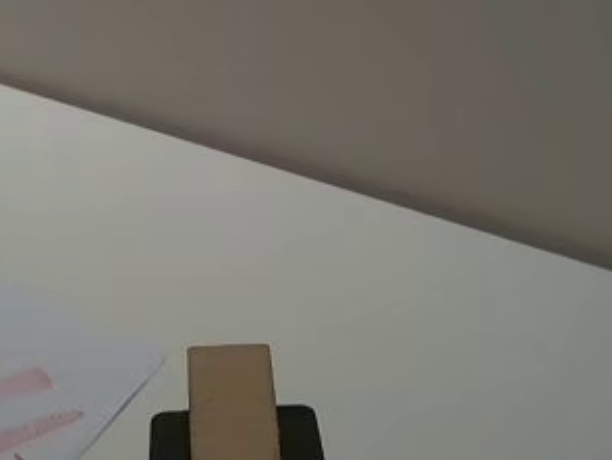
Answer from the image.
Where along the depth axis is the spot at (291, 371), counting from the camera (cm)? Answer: 31.0 cm
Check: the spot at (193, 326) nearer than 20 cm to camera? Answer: nope
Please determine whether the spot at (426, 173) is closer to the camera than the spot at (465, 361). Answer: nope
